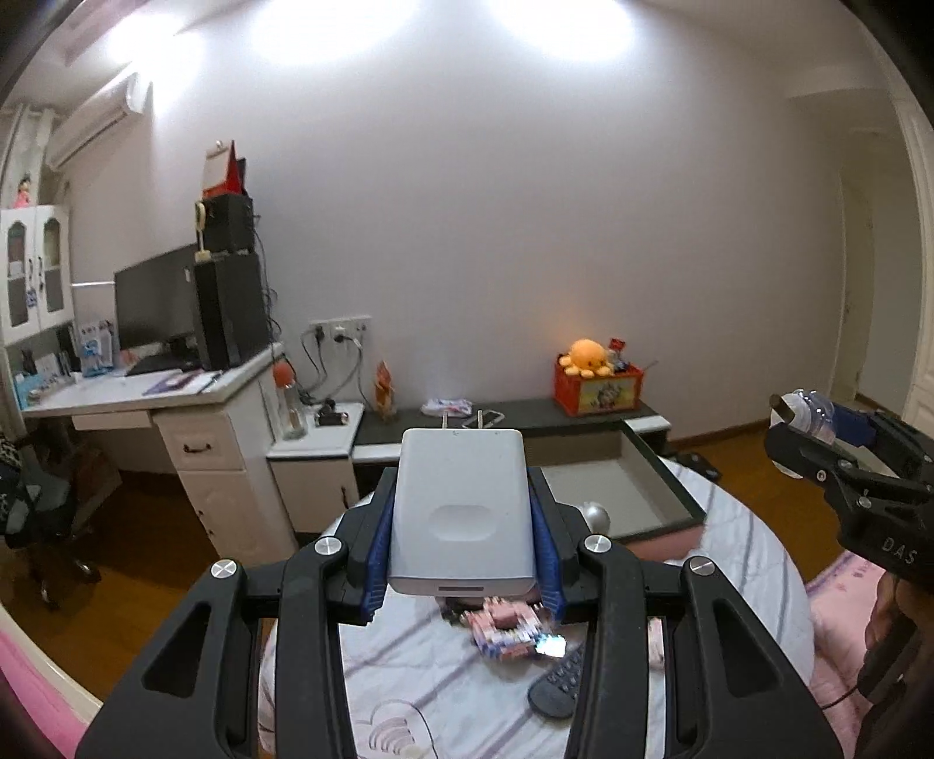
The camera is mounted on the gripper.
<question>the depth at the desk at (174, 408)?
Options: 81.9 cm | 141.3 cm</question>
<answer>81.9 cm</answer>
<question>Work out how far the white charger plug is from the camera's viewpoint.
Options: 3.4 cm | 9.4 cm | 5.6 cm | 2.0 cm</question>
<answer>9.4 cm</answer>
<question>Edge to edge, how wide is the white charger plug?
Options: 1.8 cm | 16.2 cm | 3.8 cm | 7.8 cm</question>
<answer>3.8 cm</answer>
<question>What distance separates the silver ball from the camera?
Options: 18.7 cm | 57.8 cm | 32.8 cm | 101.7 cm</question>
<answer>32.8 cm</answer>
